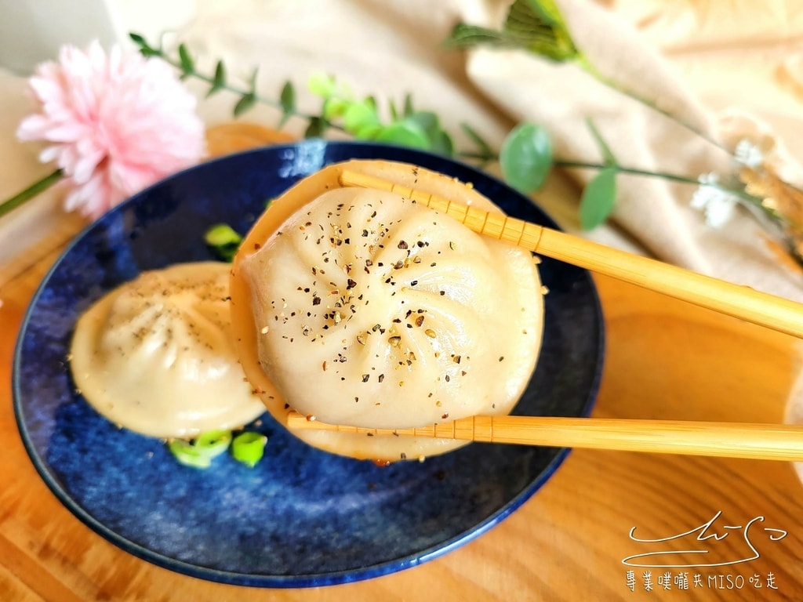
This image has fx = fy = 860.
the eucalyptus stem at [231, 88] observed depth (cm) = 37.0
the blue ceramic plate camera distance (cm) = 29.3
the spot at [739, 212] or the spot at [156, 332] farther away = spot at [739, 212]
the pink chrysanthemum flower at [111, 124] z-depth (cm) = 32.3
